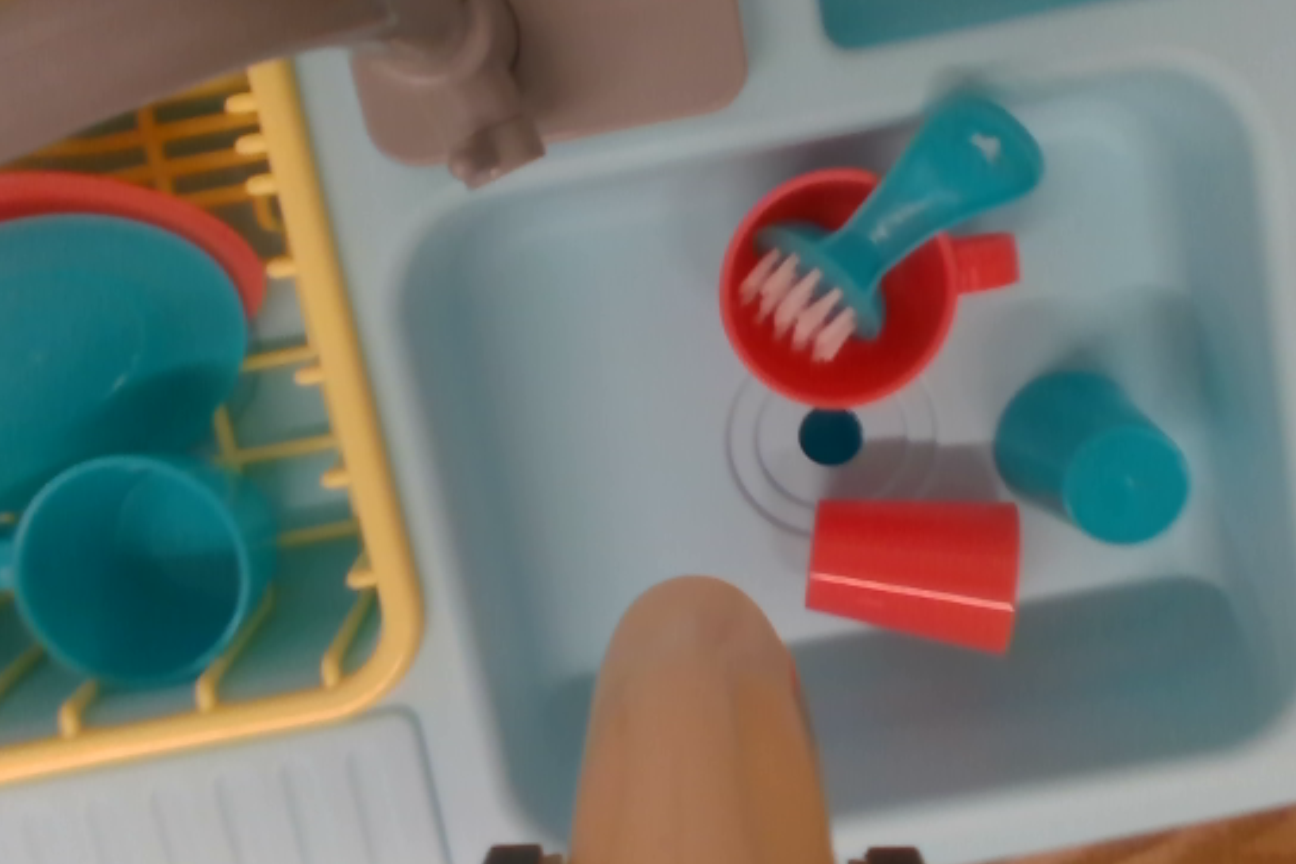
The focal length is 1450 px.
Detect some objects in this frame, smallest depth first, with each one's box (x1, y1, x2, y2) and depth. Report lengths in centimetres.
teal scrub brush: [739, 95, 1043, 362], 32.8 cm
teal cup: [993, 371, 1189, 545], 35.9 cm
red cup: [719, 169, 1017, 409], 36.8 cm
red cup: [808, 500, 1020, 652], 37.6 cm

